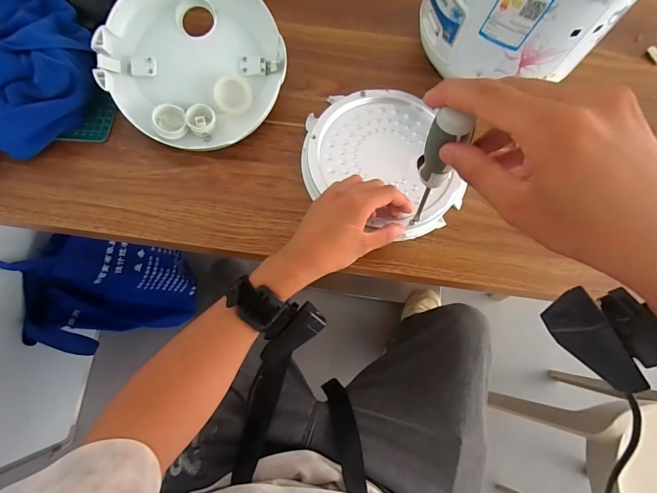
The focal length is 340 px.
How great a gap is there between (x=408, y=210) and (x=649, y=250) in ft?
0.734

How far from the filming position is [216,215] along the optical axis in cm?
40.1

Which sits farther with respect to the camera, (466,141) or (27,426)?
(27,426)

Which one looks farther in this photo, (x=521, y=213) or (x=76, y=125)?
(x=76, y=125)

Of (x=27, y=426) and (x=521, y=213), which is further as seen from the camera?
(x=27, y=426)

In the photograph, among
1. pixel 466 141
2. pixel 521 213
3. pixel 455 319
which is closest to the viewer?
pixel 521 213

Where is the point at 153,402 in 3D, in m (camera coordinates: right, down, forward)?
(-0.150, 0.133, 0.289)

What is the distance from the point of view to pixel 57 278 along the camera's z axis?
742mm

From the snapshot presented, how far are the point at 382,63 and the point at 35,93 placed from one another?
0.433 metres

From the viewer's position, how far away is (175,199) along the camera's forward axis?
40.3cm

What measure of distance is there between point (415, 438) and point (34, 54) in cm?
67.2

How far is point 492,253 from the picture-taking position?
1.345 ft

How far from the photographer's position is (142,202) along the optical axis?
39.6cm

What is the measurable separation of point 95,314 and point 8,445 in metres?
0.420

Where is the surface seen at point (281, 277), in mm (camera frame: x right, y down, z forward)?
(-44, 28, 317)

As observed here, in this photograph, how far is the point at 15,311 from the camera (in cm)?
82.1

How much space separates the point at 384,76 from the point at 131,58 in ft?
1.058

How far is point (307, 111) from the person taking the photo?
17.65 inches

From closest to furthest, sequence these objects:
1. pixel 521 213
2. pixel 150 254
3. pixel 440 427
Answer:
pixel 521 213 → pixel 440 427 → pixel 150 254

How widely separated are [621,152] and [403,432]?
0.449 meters

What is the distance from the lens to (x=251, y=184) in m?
0.411

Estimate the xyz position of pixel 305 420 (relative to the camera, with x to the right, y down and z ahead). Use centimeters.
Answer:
(-3.2, 24.3, 48.1)

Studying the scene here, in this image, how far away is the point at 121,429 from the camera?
0.277 m
